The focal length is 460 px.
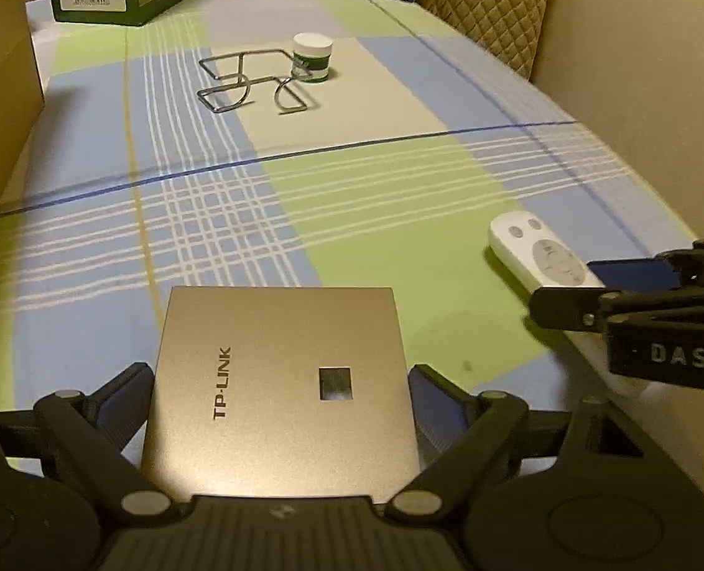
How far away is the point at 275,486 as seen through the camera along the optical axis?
0.414 feet

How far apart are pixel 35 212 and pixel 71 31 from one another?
0.964 feet

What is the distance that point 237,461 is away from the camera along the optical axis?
0.422ft

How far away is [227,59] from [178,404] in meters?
0.32

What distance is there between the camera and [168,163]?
25.4cm

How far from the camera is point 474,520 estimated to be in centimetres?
5.9

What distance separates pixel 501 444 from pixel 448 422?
0.04 meters

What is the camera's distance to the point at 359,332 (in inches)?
6.39

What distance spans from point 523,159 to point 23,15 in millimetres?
371

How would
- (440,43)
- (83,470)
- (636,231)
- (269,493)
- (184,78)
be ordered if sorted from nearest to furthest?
1. (83,470)
2. (269,493)
3. (636,231)
4. (184,78)
5. (440,43)

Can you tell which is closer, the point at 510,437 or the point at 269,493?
the point at 510,437

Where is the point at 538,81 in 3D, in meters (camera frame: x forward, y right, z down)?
(0.909, 0.432, -0.441)

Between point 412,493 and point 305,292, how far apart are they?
112 millimetres

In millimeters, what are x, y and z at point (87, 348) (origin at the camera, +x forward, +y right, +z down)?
(173, -111, 28)

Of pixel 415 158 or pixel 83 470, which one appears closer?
pixel 83 470

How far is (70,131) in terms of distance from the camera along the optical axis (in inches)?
10.26

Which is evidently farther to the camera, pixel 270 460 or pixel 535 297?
pixel 535 297

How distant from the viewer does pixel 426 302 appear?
0.22 metres

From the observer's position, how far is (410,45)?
42.6 centimetres

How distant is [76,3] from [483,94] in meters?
0.42

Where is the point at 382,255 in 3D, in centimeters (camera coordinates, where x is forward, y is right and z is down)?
(23.6, 1.5, -1.5)

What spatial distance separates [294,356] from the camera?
15.3 cm

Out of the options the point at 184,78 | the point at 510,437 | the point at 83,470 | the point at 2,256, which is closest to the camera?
the point at 83,470
